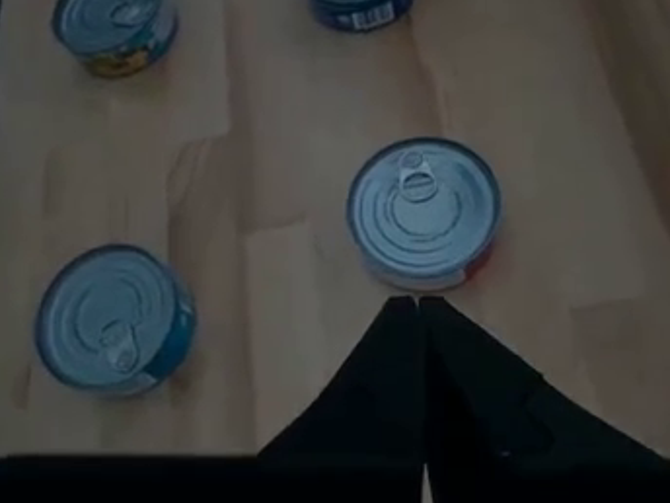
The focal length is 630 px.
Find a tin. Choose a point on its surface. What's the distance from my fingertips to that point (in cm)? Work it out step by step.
Where the fingertips would meet: pixel (411, 318), depth ≈ 10.9 cm
Tin: pixel (113, 322), depth ≈ 35.9 cm
Forward = object depth − fingertip depth = 35.9 − 10.9 = 25.0 cm
Right of the fingertips ≈ -14.5 cm
Down from the fingertips ≈ 4.5 cm
Distance = √(forward² + right² + down²) = √(25.0² + (-14.5)² + 4.5²) = 29.2 cm
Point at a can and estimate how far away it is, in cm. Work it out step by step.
Position in the image: (425, 195)
Edges: (347, 215), (499, 215)
Size in pixels = 499 − 347 = 152 px
Real size ≈ 8.4 cm
Distance from the camera = focal length × real size / size in pixels = 630 × 8.4 / 152 = 34.8 cm
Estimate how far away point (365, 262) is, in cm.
38.3
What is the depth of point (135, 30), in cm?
45.4
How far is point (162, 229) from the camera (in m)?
0.417
